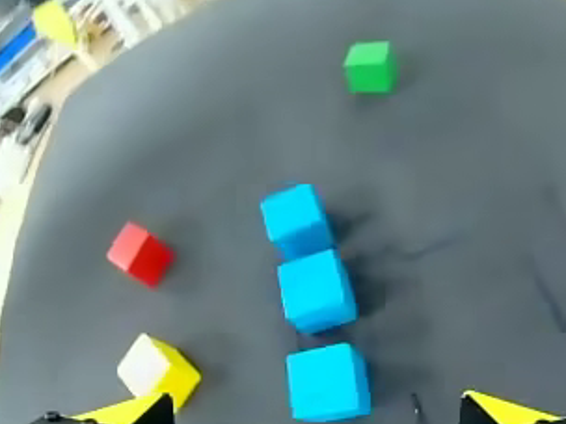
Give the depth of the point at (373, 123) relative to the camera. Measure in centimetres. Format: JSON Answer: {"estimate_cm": 27.4}
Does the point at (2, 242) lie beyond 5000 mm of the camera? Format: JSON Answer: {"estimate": false}
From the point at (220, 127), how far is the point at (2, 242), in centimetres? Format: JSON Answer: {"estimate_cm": 248.9}
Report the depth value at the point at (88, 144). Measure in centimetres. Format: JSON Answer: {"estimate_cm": 44.8}
